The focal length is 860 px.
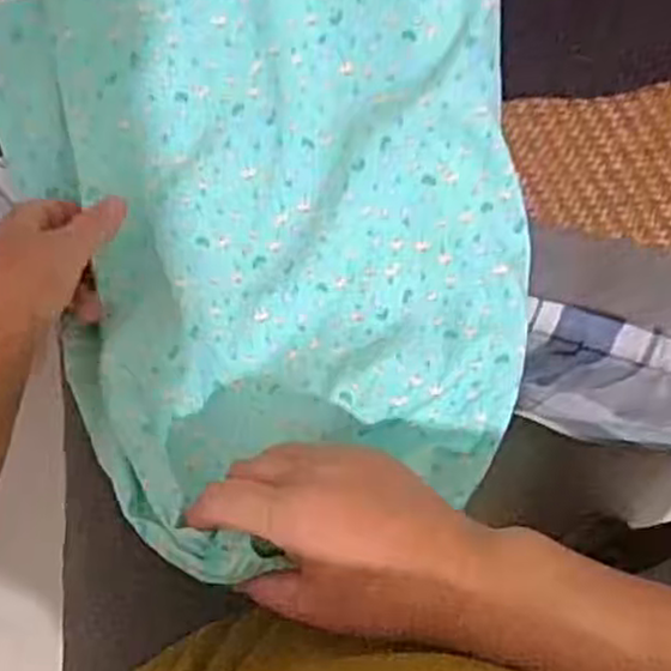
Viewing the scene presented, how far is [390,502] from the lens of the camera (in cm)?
35.5

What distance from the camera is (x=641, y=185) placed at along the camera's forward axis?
0.54 metres

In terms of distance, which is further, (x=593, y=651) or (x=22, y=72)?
(x=22, y=72)

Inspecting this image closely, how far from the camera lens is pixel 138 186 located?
1.699 feet

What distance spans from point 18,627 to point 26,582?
0.03 meters

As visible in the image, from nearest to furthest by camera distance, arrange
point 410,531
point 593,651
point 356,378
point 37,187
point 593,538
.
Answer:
point 593,651
point 410,531
point 356,378
point 37,187
point 593,538

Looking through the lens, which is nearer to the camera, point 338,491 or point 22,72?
point 338,491

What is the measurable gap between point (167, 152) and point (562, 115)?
235 mm

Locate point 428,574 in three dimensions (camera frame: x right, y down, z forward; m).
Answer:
(0.037, 0.095, 0.337)

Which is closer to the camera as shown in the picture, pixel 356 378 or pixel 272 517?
pixel 272 517

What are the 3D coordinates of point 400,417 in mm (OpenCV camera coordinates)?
(37, 48, 495)

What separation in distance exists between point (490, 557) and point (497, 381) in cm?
18.6

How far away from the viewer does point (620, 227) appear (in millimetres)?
534

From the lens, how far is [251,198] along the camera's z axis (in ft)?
1.72

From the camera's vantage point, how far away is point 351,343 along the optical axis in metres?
0.50

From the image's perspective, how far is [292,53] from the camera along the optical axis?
0.52 m

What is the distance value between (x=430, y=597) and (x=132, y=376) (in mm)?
207

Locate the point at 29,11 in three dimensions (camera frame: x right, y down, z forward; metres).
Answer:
(-0.178, -0.185, 0.516)

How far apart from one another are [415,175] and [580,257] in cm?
11.4

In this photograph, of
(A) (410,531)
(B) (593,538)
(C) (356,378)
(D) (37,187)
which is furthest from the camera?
(B) (593,538)

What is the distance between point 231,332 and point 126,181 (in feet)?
0.36

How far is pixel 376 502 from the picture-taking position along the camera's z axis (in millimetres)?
356

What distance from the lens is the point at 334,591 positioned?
0.35 m
